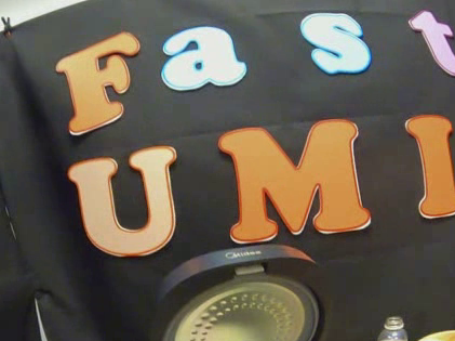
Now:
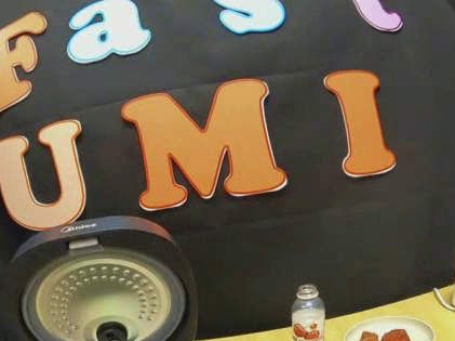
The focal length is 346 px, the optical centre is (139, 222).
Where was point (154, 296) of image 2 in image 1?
[289, 324]
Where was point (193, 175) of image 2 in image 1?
[285, 211]
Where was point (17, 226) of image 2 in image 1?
[96, 250]
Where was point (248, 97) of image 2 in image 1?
[339, 138]
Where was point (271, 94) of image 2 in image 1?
[360, 136]
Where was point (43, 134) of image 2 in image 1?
[135, 159]
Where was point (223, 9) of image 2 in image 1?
[314, 47]
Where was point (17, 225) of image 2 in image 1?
[96, 249]
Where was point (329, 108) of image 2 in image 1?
[409, 151]
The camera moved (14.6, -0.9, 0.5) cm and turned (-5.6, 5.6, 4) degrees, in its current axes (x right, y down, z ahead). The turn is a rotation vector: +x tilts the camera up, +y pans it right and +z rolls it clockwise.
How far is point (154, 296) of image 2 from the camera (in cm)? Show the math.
In image 1: (289, 324)
Lens distortion: too large to triangulate
Depth ≈ 42.7 cm
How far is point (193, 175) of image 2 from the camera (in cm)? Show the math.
In image 1: (285, 211)
Lens distortion: too large to triangulate
Depth ≈ 82.2 cm
